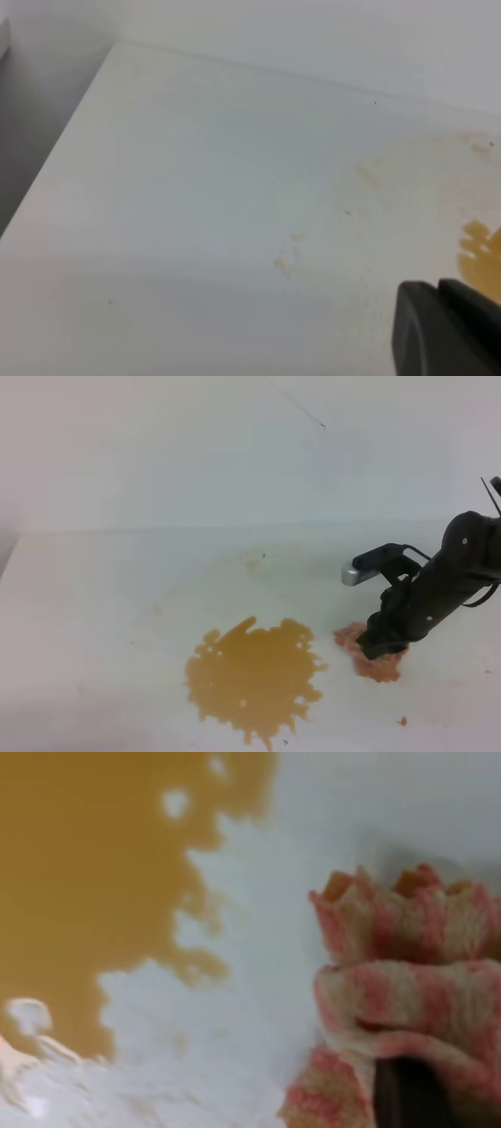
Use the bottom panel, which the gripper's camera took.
> How much distance separates the camera from the surface at column 378, row 851?
The surface at column 378, row 851 has a depth from the camera of 14.5 cm.
> How far is the surface at column 371, row 852 from me, looking through this camera?
The distance between the lens and the surface at column 371, row 852 is 14.5 cm.
> Distance between the surface at column 378, row 851 and the surface at column 371, row 852 please
The surface at column 378, row 851 and the surface at column 371, row 852 are 0.3 cm apart.
